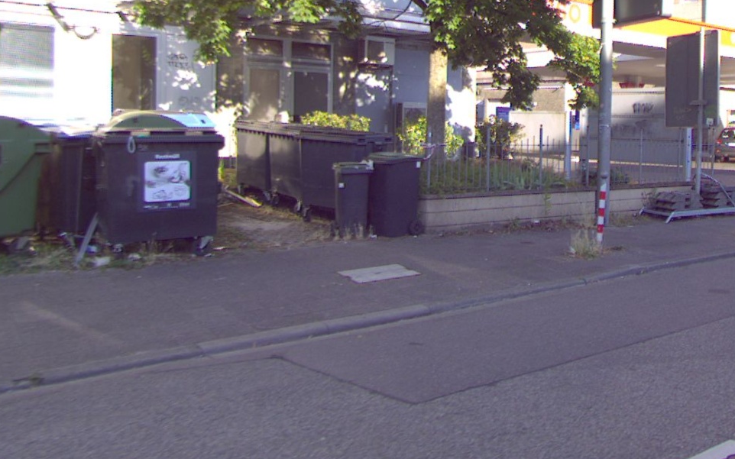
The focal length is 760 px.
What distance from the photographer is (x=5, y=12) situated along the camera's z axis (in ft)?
43.5

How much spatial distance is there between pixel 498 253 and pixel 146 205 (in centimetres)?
391

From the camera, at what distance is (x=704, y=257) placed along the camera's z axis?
8864mm

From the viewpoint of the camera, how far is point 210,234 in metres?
8.74

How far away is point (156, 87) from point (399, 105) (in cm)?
532

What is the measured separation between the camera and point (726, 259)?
8.81 metres

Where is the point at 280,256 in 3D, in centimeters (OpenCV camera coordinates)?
(-92, 28, 871)

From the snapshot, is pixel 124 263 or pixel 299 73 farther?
pixel 299 73

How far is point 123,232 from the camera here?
8238 mm

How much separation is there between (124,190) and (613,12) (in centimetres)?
711

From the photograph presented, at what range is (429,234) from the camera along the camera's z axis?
1009 centimetres

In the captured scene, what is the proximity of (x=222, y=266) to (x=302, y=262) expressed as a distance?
839mm

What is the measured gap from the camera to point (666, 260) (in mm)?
8516

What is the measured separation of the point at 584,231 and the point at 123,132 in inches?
237

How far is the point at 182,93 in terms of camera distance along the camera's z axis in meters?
15.0

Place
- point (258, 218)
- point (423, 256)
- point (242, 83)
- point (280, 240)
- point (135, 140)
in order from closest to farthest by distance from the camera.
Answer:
point (135, 140)
point (423, 256)
point (280, 240)
point (258, 218)
point (242, 83)

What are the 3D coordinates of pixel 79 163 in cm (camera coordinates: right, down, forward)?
(-305, -71, 870)

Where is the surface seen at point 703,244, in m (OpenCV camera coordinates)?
(4.43, 0.22, 9.59)

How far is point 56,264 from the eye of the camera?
324 inches

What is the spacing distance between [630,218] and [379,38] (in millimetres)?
7446

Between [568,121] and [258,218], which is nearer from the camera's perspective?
[258,218]

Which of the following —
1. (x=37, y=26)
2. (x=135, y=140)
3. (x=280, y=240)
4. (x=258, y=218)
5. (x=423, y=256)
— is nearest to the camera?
(x=135, y=140)

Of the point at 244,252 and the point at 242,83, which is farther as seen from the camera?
the point at 242,83
